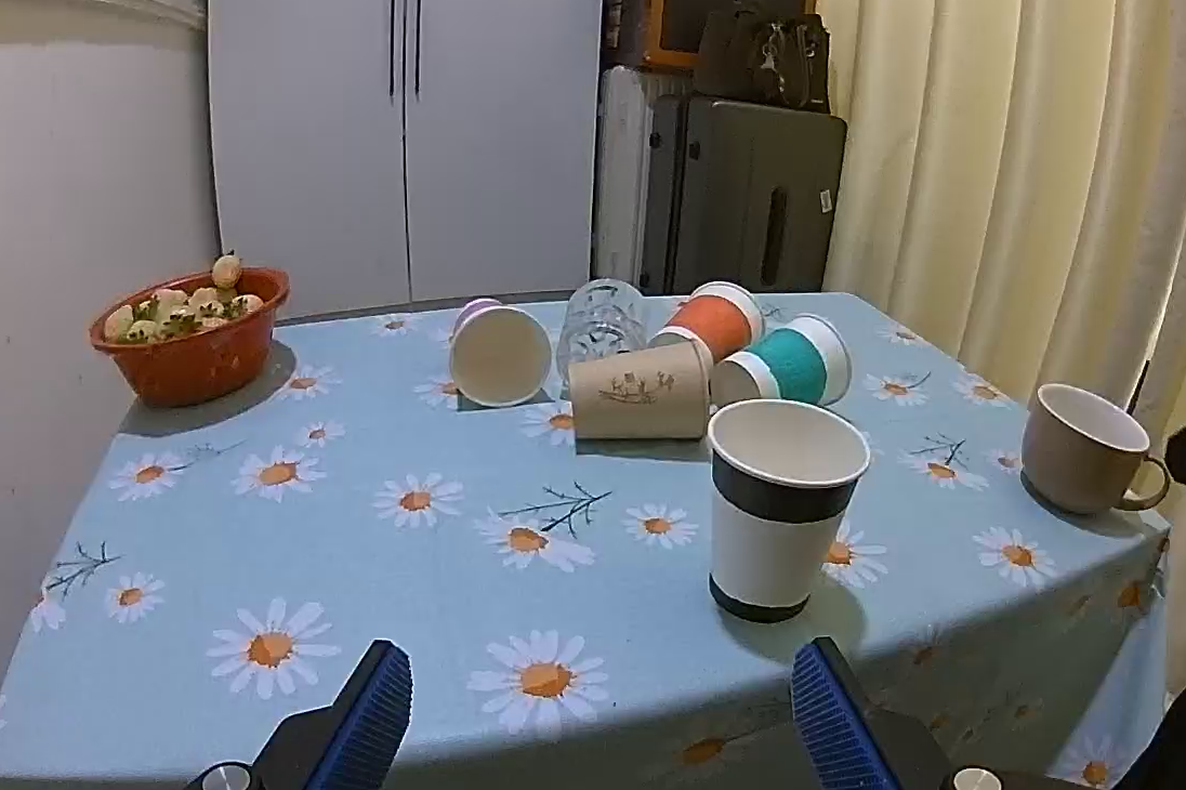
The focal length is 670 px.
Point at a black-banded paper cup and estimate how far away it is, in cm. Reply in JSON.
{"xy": [774, 452], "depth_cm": 30.7}
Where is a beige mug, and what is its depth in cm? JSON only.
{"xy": [1086, 447], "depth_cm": 37.6}
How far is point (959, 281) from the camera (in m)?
1.132
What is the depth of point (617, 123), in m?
1.580
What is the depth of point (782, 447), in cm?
30.9
